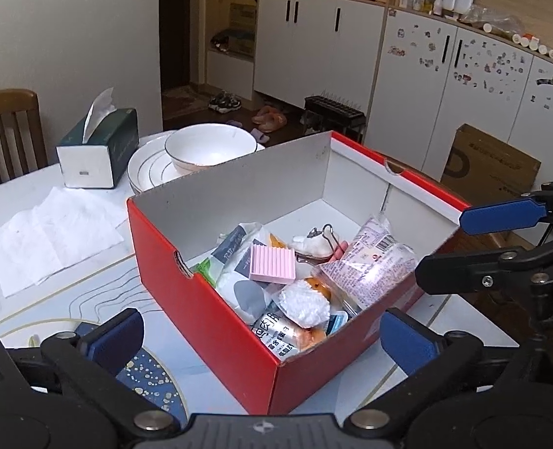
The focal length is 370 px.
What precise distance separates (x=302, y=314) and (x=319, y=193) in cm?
23.6

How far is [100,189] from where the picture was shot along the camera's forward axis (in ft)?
1.641

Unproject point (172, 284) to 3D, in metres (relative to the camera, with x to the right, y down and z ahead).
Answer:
(-0.084, 0.049, 0.290)

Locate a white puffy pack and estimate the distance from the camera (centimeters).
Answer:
(306,304), 31.8 centimeters

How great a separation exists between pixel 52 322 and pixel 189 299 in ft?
0.561

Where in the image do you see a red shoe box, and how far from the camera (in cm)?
[217, 329], 25.0 cm

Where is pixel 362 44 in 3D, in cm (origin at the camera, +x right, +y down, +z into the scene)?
(49.2, -100.8, 186.5)

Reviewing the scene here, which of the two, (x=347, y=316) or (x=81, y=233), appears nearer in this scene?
(x=347, y=316)

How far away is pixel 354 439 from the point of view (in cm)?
5.4

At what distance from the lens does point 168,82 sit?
292.2 cm

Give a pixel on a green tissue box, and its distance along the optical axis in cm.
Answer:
(99, 152), 46.3 cm

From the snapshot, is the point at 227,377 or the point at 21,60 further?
the point at 21,60

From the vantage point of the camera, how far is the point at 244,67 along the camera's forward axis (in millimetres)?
2628

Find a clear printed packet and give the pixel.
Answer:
(370, 265)

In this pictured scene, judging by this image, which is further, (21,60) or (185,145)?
(21,60)

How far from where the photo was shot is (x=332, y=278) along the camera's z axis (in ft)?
1.095

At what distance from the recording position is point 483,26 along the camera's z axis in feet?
4.660

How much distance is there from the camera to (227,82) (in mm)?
2846

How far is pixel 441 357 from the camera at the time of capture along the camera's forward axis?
0.086 meters

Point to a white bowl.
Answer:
(210, 147)

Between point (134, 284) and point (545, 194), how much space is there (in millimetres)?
377

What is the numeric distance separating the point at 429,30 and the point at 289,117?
1.265 meters
